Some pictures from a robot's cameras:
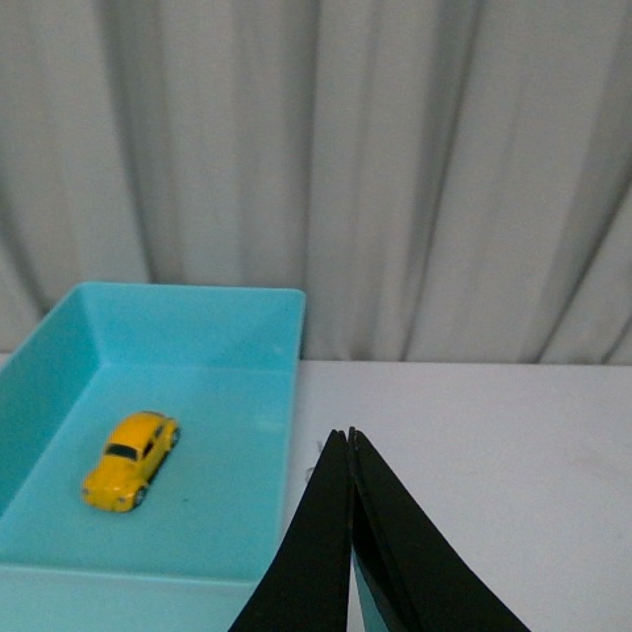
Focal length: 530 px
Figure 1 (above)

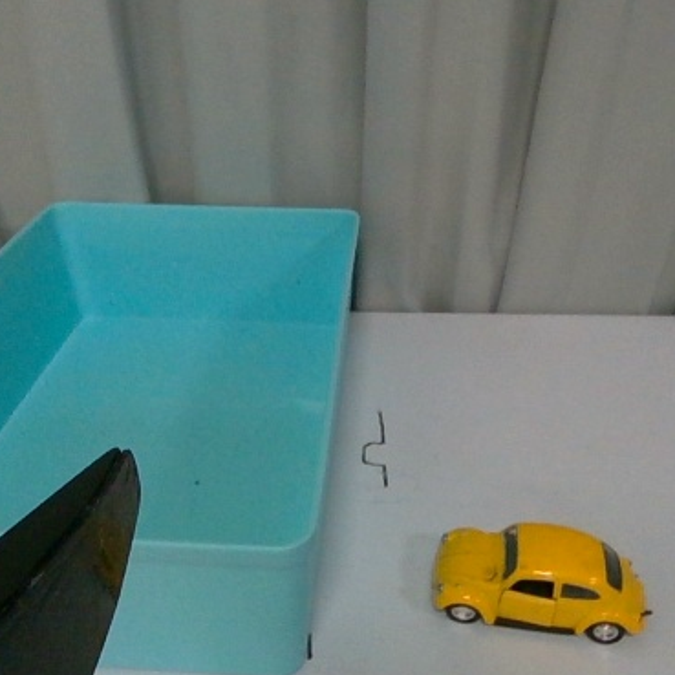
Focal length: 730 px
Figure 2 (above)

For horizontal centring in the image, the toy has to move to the left.
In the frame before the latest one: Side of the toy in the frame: left.
